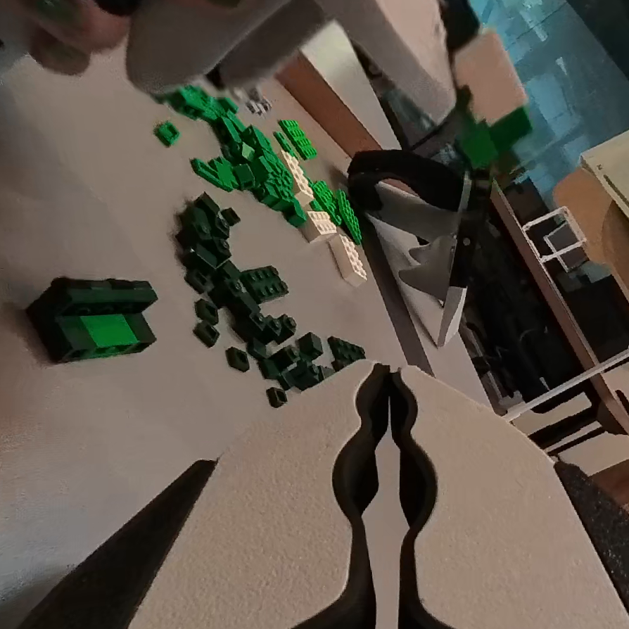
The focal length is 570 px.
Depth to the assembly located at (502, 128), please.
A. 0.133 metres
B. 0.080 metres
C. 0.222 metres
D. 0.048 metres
A
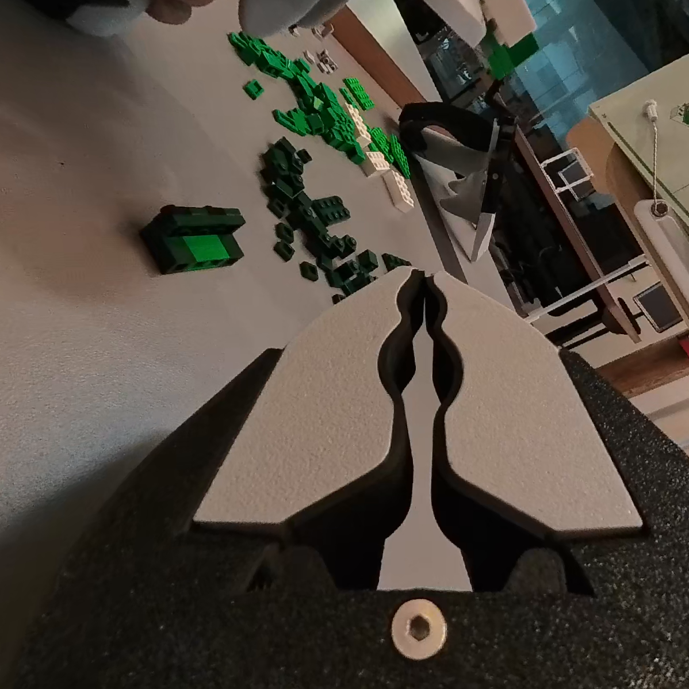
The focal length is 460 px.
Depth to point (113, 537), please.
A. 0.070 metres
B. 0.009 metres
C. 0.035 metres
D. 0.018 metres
A
